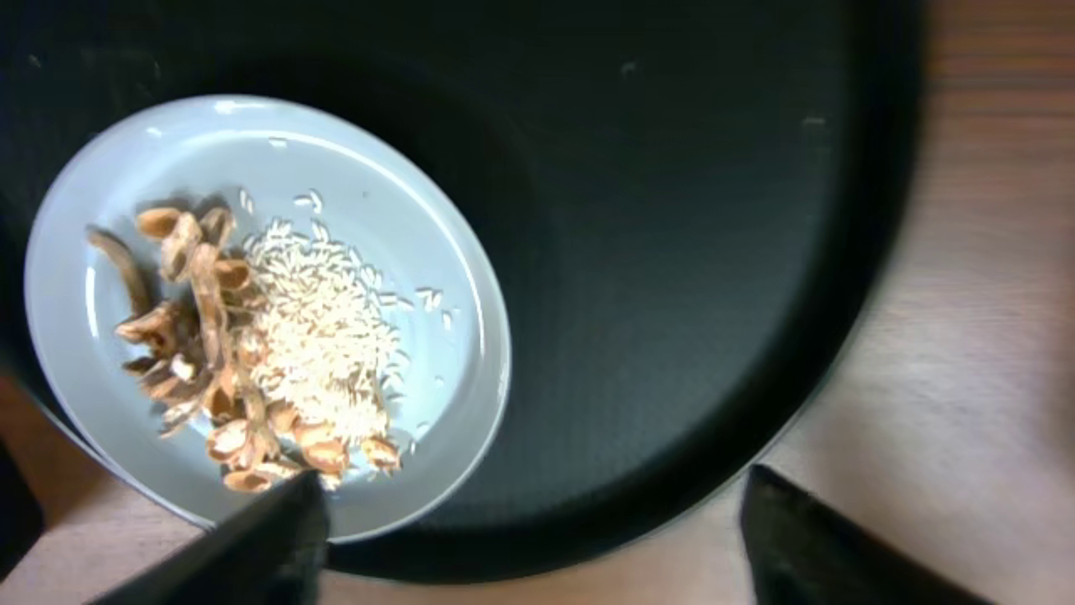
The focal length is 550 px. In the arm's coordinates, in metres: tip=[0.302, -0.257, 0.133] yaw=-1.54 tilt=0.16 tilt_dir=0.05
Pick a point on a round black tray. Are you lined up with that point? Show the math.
Round black tray: at (662, 143)
Spot straight below the gripper: (537, 287)
Error right in the picture: about 0.047 m
Error up in the picture: about 0.059 m
Picture right, in the arm's axes = (cos(yaw), sin(yaw)) = (cos(-1.54), sin(-1.54)) = (0.031, -1.000)
Picture up, in the arm's axes = (-sin(yaw), cos(yaw)) = (1.000, 0.031)
Move = error right * picture right + error up * picture up = 0.047 * (0.031, -1.000) + 0.059 * (1.000, 0.031) = (0.060, -0.045) m
New position = tip + move = (0.302, -0.257) + (0.060, -0.045) = (0.362, -0.302) m
Length of the move = sqrt(0.060^2 + (-0.045)^2) = 0.075 m
Lined up (within 0.02 m)? 0.075 >= 0.02, so no
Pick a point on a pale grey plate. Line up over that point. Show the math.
Pale grey plate: at (207, 145)
Spot straight below the gripper: (537, 287)
Error right in the picture: about -0.124 m
Error up in the picture: about 0.056 m
Picture right, in the arm's axes = (cos(yaw), sin(yaw)) = (cos(-1.54), sin(-1.54)) = (0.031, -1.000)
Picture up, in the arm's axes = (-sin(yaw), cos(yaw)) = (1.000, 0.031)
Move = error right * picture right + error up * picture up = -0.124 * (0.031, -1.000) + 0.056 * (1.000, 0.031) = (0.052, 0.126) m
New position = tip + move = (0.302, -0.257) + (0.052, 0.126) = (0.354, -0.131) m
Length of the move = sqrt(0.052^2 + 0.126^2) = 0.136 m
Lined up before the move (within 0.02 m)? 0.136 >= 0.02, so no
